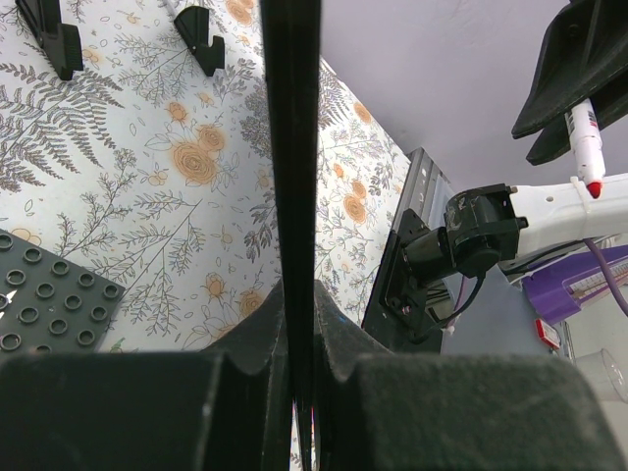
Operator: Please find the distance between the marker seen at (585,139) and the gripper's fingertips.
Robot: Around 4.8 in.
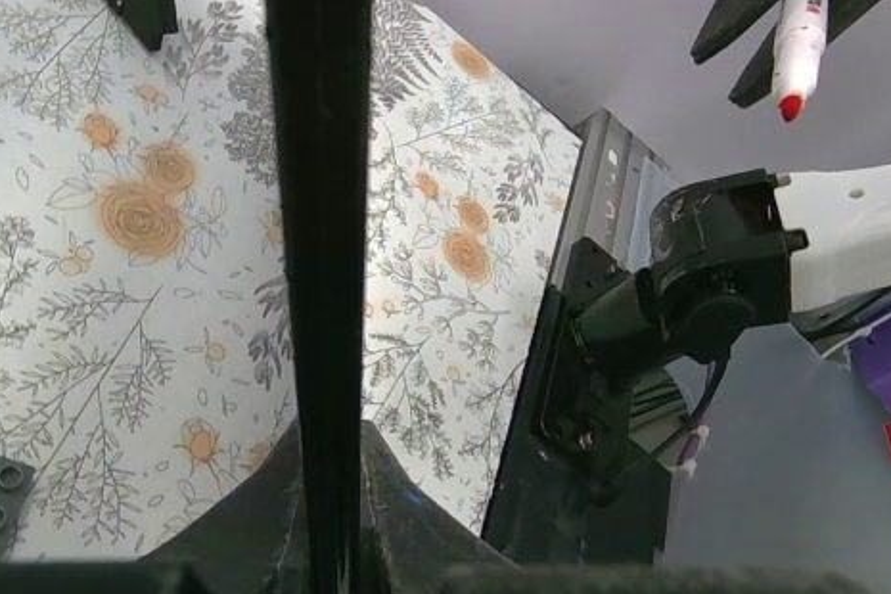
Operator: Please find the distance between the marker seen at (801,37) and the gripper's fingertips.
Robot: Around 5.1 in.
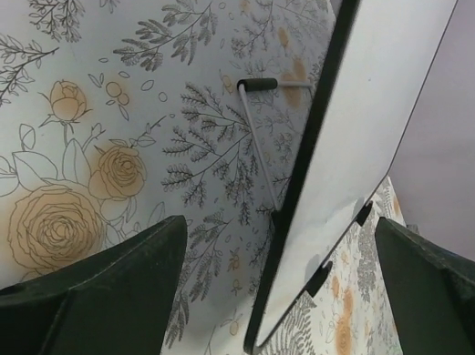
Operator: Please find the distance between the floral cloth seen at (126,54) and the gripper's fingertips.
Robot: Around 5.0 in.
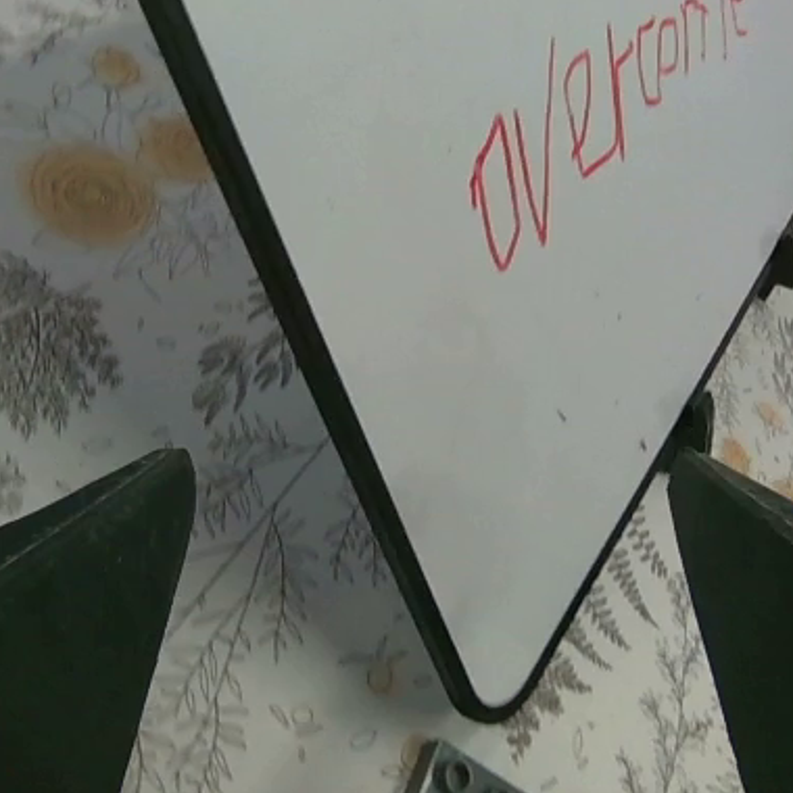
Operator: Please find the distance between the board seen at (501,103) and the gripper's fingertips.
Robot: Around 4.3 in.
